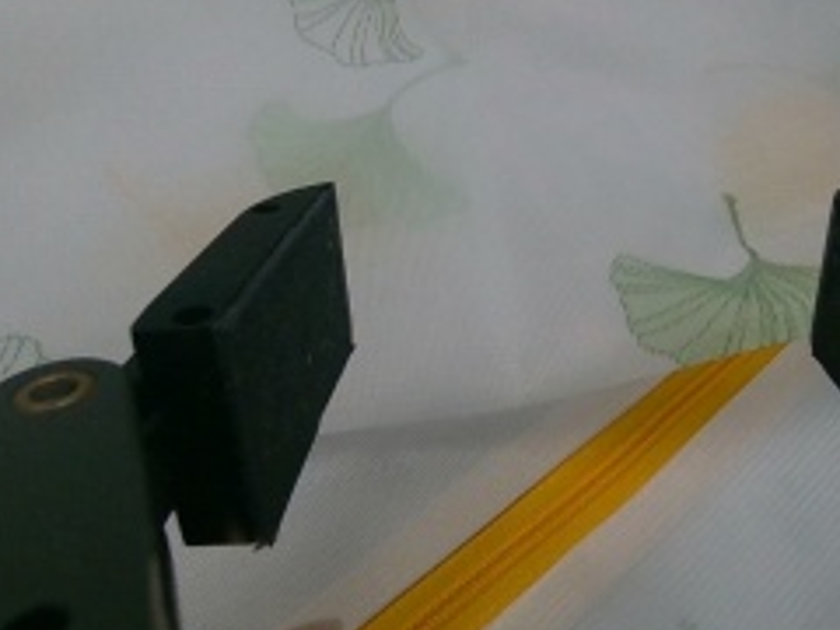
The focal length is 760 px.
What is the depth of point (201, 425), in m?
0.074
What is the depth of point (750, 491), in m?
0.141
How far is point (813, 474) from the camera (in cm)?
14.5
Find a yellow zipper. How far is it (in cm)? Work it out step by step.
Pixel: (446, 607)
Endpoints: (542, 477), (587, 531)
Span in pixels = √((587 − 542)² + (531 − 477)²) = 70 px
Actual span ≈ 1.2 cm
Depth = focal length × actual span / span in pixels = 760 × 1.2 / 70 = 13.0 cm
